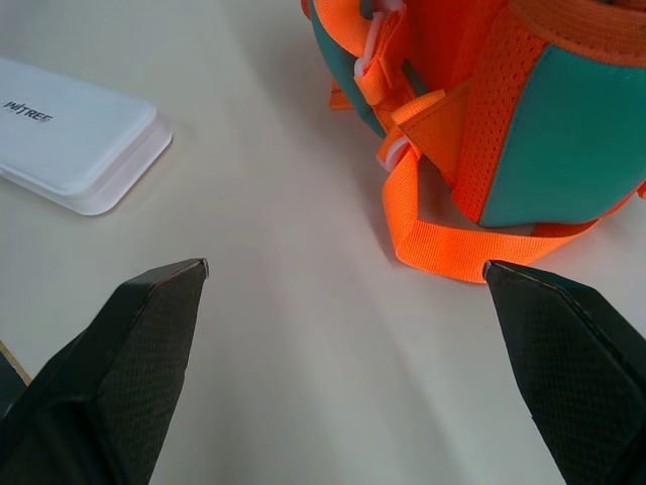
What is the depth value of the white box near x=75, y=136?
0.214 m
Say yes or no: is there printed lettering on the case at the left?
Yes, there is dark lettering printed on the case.
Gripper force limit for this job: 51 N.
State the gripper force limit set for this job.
The gripper force limit is 51 N.
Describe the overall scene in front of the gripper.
Two dark gripper fingers reach over a plain, pale surface. A white case with rounded corners and dark lettering lies at the left, and an orange and teal item with straps sits at the upper right. The space between the fingers is empty.
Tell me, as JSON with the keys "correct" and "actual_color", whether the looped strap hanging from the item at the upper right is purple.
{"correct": false, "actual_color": "orange"}
